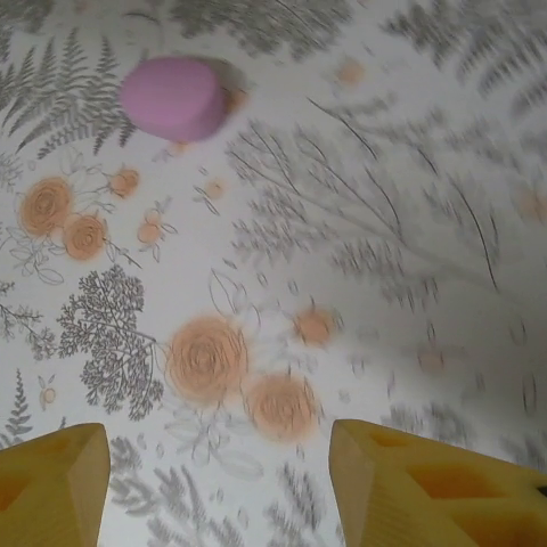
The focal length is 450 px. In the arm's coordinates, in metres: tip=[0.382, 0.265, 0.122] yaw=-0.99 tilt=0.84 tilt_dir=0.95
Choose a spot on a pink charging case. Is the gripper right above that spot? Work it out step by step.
Pink charging case: at (171, 96)
Going straight down, the gripper lands at: (312, 433)
Error right in the image ≈ -0.054 m
Error up in the image ≈ 0.169 m
Image right, in the arm's axes = (cos(yaw), sin(yaw)) = (cos(-0.99), sin(-0.99)) = (0.549, -0.836)
Image up, in the arm's axes = (-sin(yaw), cos(yaw)) = (0.836, 0.549)
Move = error right * image right + error up * image up = -0.054 * (0.549, -0.836) + 0.169 * (0.836, 0.549) = (0.112, 0.138) m
New position = tip + move = (0.382, 0.265) + (0.112, 0.138) = (0.494, 0.403) m
Length of the move = sqrt(0.112^2 + 0.138^2) = 0.178 m
Lined up (within 0.02 m)? 0.178 >= 0.02, so no
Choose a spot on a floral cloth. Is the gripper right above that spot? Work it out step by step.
Floral cloth: at (359, 253)
Going straight down, the gripper lands at: (312, 433)
Error right in the image ≈ 0.029 m
Error up in the image ≈ 0.077 m
Image right, in the arm's axes = (cos(yaw), sin(yaw)) = (cos(-0.99), sin(-0.99)) = (0.549, -0.836)
Image up, in the arm's axes = (-sin(yaw), cos(yaw)) = (0.836, 0.549)
Move = error right * image right + error up * image up = 0.029 * (0.549, -0.836) + 0.077 * (0.836, 0.549) = (0.080, 0.018) m
New position = tip + move = (0.382, 0.265) + (0.080, 0.018) = (0.462, 0.283) m
Length of the move = sqrt(0.080^2 + 0.018^2) = 0.082 m
Lined up (within 0.02 m)? 0.082 >= 0.02, so no
